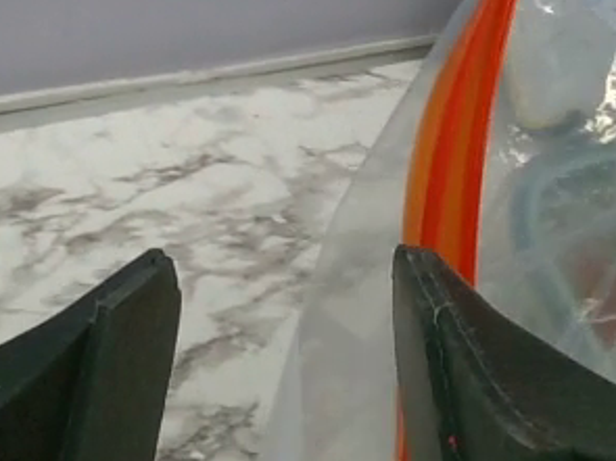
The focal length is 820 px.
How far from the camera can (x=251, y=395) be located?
0.572 meters

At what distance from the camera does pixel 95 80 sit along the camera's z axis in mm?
719

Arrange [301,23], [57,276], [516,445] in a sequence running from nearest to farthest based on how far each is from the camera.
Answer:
1. [516,445]
2. [57,276]
3. [301,23]

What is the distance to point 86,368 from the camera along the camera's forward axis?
94 millimetres

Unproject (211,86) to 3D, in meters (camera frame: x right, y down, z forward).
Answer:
(-0.088, -0.132, 0.744)

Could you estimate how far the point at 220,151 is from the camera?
2.287ft

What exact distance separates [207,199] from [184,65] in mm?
159

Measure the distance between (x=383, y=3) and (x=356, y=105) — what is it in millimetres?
118

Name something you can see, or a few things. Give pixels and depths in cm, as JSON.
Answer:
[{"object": "zipper", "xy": [452, 155], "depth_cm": 19.3}]

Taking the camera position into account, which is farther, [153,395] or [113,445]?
[153,395]

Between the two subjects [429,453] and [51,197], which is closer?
[429,453]

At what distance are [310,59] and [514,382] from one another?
2.388 feet

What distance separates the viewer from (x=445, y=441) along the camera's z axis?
10.0 cm

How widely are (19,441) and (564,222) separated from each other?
0.218 m

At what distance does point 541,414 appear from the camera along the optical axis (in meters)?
0.075

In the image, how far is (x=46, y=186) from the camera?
0.639m

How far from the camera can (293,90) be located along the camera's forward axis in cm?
76.1

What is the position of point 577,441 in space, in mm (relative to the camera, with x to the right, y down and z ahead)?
(21, 17, 66)
